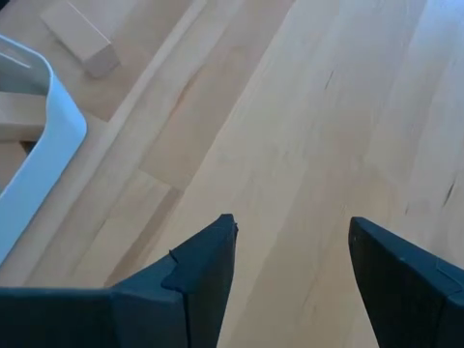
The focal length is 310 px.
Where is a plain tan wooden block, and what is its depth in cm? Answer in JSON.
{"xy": [86, 43], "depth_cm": 27.5}
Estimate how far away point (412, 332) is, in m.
0.07
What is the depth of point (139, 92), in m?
0.30
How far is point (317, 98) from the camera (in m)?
0.33
